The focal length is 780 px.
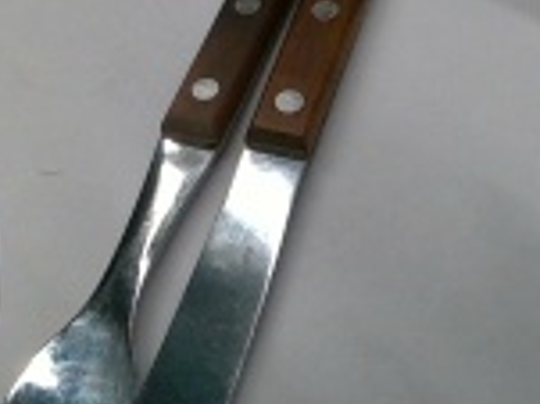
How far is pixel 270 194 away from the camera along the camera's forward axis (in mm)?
151

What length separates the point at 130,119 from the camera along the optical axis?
170 mm

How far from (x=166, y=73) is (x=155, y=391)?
0.250 feet

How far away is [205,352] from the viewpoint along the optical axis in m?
0.135

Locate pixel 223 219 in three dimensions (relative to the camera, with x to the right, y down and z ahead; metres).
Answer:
(-0.009, 0.003, 0.149)

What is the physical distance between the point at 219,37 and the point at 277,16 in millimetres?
15

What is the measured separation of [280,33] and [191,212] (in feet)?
0.163

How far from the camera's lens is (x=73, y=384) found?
0.135m

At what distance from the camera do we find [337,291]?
0.143 m

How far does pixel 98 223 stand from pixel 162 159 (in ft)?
0.060

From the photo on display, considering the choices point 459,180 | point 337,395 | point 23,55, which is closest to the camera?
point 337,395

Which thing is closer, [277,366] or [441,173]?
[277,366]

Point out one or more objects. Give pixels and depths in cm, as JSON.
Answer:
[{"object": "fork", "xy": [87, 370], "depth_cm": 13.6}]

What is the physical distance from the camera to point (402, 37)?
0.178m

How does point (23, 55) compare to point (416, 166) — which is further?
point (23, 55)

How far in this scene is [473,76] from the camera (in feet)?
0.558

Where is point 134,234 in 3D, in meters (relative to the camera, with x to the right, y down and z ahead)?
(-0.027, 0.006, 0.151)

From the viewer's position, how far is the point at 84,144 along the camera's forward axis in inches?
6.53
